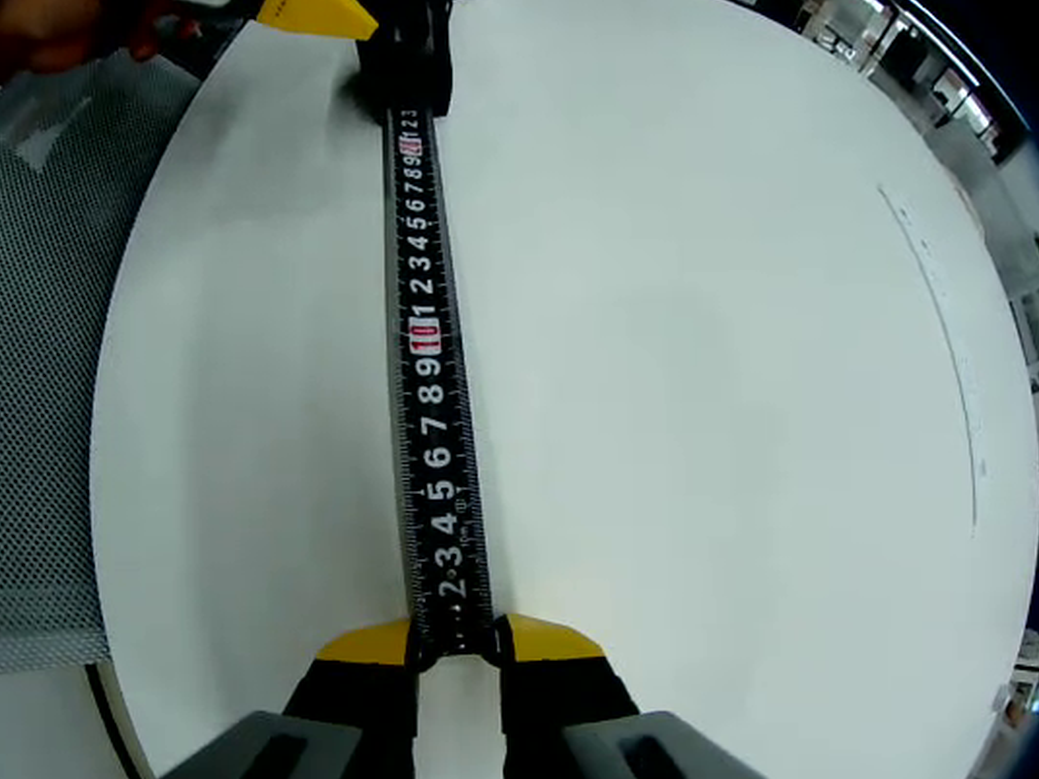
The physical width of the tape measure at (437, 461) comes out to 23 millimeters.
